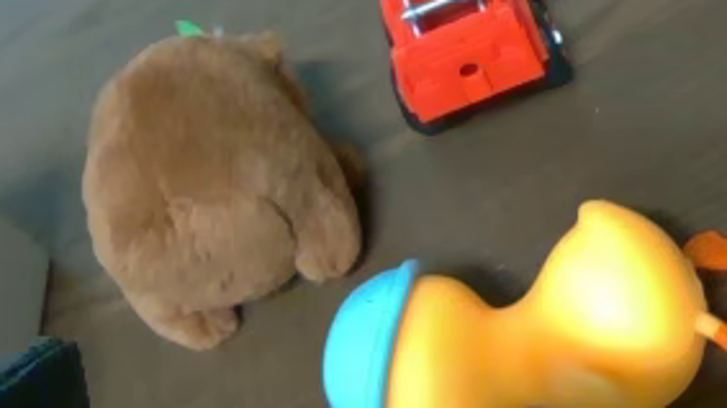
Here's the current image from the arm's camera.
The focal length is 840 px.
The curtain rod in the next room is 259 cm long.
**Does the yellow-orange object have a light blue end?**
Yes, one end of it is light blue.

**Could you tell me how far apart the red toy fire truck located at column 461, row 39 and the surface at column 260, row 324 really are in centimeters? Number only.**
12.4

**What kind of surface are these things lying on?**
A flat, dark brownish-grey surface

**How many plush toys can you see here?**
There is one plush toy.

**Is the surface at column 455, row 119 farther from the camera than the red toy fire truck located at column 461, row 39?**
Yes.

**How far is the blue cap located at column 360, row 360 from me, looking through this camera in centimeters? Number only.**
22.2

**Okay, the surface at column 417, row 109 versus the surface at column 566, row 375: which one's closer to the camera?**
surface at column 566, row 375

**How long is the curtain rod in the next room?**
The curtain rod is 259 cm long.

